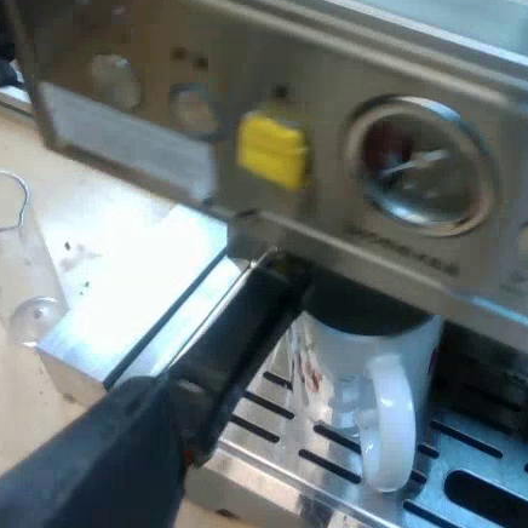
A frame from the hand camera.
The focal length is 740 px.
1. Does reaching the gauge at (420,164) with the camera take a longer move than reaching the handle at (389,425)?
No
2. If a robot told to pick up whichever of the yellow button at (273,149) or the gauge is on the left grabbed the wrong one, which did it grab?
The gauge
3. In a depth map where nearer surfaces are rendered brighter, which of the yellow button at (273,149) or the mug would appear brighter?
The yellow button
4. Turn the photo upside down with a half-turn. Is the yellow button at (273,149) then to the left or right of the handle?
Right
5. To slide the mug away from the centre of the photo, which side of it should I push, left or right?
Left
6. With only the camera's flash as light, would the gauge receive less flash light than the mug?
No
